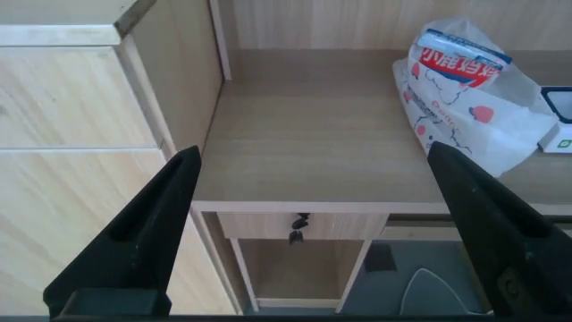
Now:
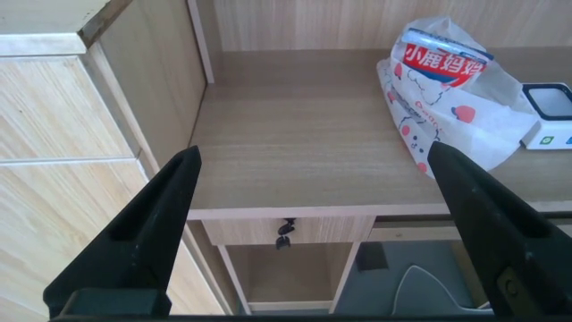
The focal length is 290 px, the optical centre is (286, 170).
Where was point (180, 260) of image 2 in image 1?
[194, 252]
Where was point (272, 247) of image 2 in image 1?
[284, 242]
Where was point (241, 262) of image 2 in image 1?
[252, 257]
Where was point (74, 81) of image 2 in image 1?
[107, 72]
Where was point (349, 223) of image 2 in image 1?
[361, 220]
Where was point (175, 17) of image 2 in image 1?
[198, 14]
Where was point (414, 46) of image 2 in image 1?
[431, 47]
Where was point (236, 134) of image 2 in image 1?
[252, 130]
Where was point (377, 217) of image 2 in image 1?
[390, 215]
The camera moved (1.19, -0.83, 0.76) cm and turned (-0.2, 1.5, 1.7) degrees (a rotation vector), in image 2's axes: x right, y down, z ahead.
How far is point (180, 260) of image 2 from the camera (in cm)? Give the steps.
Same point in image 1: (194, 252)
Lens distortion: small
With the camera's turn undone = (194, 252) rotated by (0.2, -1.5, -1.7) degrees = (188, 254)
Parallax in x = 188 - 180 = 8 px, too small to triangulate
Depth: about 52.1 cm
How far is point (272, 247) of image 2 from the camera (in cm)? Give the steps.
Same point in image 1: (284, 242)
Lens distortion: small
With the camera's turn undone = (284, 242) rotated by (0.2, -1.5, -1.7) degrees = (279, 241)
Parallax in x = 279 - 272 = 7 px, too small to triangulate
Depth: about 92.5 cm
